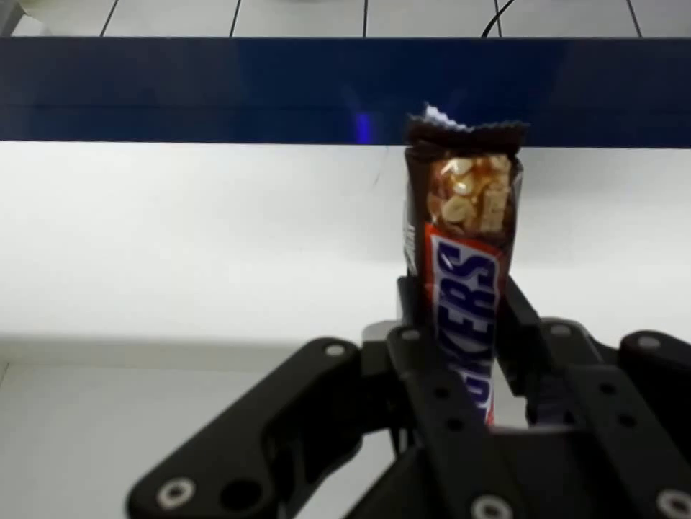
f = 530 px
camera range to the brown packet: 13.8cm.
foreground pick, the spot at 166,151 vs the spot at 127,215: The spot at 166,151.
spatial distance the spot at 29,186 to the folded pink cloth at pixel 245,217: No folded pink cloth in view.
